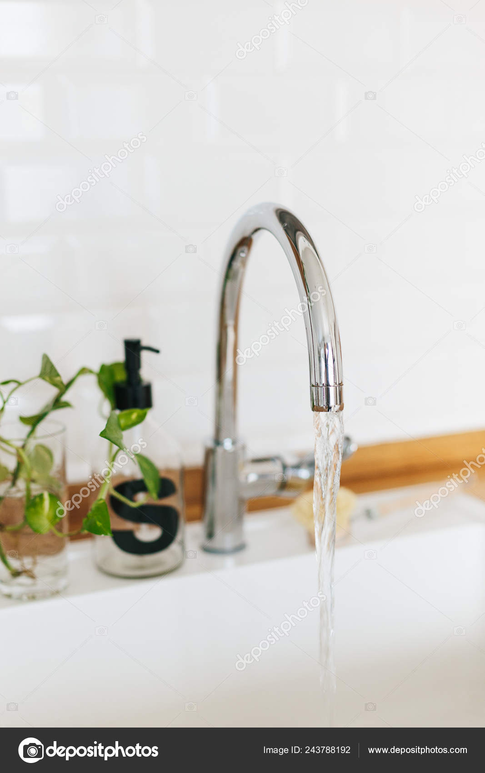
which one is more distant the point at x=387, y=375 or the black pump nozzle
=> point at x=387, y=375
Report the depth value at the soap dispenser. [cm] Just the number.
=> 91
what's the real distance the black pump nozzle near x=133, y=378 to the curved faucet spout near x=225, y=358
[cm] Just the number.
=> 8
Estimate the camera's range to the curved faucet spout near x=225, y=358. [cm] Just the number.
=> 92
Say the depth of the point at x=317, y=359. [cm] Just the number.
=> 76
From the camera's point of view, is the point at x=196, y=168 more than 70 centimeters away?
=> yes
